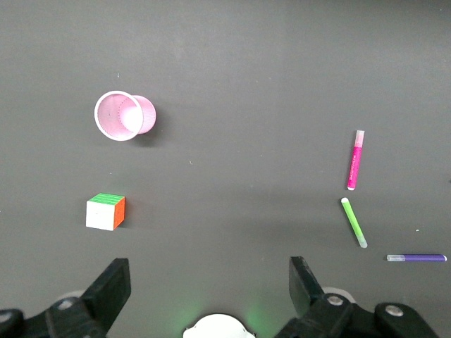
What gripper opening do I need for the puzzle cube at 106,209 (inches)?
Approximately 3.0 in.

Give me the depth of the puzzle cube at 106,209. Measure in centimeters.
Approximately 58.3 cm.

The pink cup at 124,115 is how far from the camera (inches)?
Approximately 23.0 in.

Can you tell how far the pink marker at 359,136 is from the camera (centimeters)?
Approximately 58.4 cm.

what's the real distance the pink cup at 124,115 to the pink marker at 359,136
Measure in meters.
Approximately 0.507 m.

